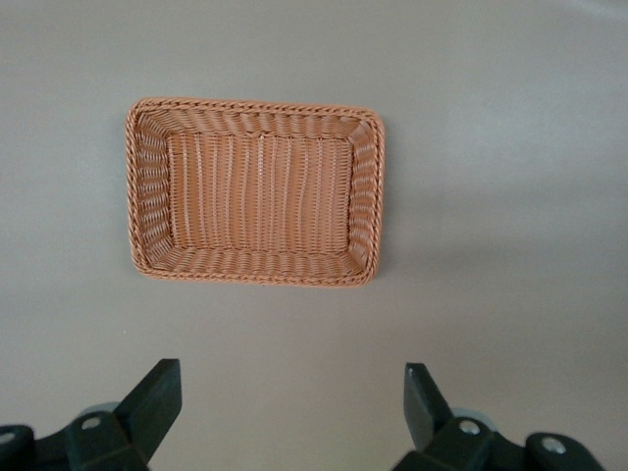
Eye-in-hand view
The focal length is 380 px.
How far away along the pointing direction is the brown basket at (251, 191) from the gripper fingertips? approximately 42.1 cm
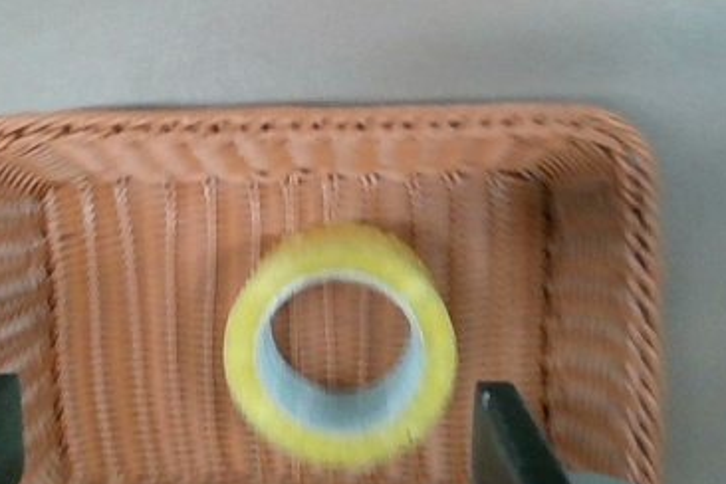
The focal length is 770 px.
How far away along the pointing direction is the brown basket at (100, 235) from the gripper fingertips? approximately 26.2 cm
